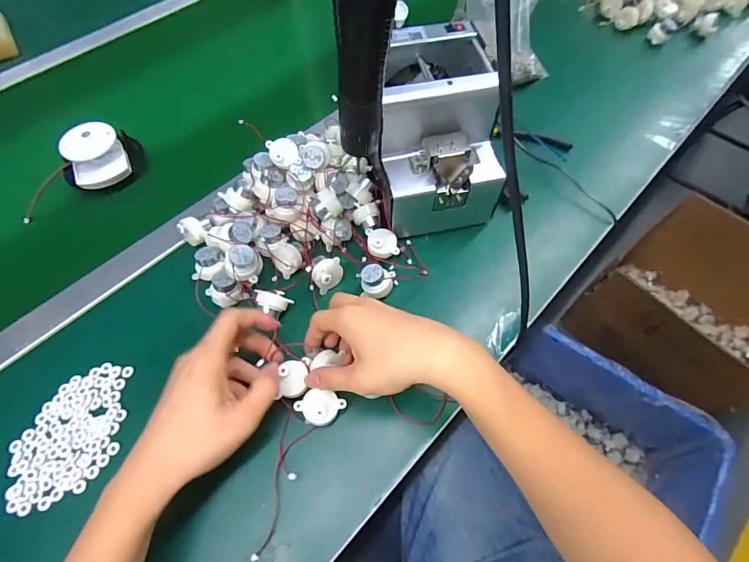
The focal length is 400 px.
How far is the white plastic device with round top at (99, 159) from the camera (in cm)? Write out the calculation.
Edges: (78, 125), (110, 186)
Real size ≈ 8.7 cm
Size in the image = √((110 − 78)² + (186 − 125)²) = 69 px
Distance = focal length × real size ÷ size in the image = 400 × 8.7 ÷ 69 = 50.4 cm
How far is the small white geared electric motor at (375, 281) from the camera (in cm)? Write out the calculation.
Edges: (377, 263), (377, 299)
Real size ≈ 3.8 cm
Size in the image = 299 − 263 = 36 px
Distance = focal length × real size ÷ size in the image = 400 × 3.8 ÷ 36 = 42.2 cm
